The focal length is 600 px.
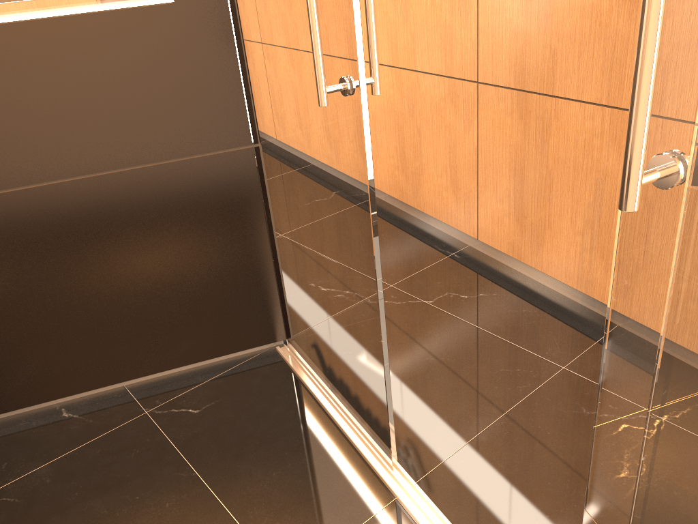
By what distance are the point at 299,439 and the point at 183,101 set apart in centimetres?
127

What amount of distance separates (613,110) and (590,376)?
101 cm

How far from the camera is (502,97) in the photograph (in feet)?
9.07

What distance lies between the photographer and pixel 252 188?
7.67ft

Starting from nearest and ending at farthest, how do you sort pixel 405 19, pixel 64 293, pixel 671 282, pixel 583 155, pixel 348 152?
pixel 671 282 → pixel 348 152 → pixel 64 293 → pixel 583 155 → pixel 405 19

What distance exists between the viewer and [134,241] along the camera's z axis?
2.28 meters

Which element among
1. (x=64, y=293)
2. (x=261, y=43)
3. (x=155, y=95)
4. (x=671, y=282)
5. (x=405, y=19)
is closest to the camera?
(x=671, y=282)

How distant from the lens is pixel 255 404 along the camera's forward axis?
2.38m

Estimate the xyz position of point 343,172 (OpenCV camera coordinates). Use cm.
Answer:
(-1, -24, 164)

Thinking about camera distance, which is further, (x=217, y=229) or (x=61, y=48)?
(x=217, y=229)

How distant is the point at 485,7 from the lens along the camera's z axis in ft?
8.81

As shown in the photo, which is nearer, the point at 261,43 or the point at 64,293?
the point at 261,43

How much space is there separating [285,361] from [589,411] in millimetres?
1220

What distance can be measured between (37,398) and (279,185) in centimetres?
132

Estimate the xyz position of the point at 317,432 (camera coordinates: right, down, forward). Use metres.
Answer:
(-0.11, 0.62, 2.21)

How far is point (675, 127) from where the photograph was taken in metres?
0.75

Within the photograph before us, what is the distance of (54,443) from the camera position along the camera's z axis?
2.29m

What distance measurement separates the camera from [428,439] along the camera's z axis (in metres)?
2.12

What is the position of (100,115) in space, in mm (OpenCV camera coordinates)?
(-848, -499, 2064)

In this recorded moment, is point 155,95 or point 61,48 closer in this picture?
point 61,48

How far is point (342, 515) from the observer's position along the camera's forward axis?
187 cm

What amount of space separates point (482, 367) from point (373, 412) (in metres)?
0.66

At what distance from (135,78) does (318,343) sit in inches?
44.7
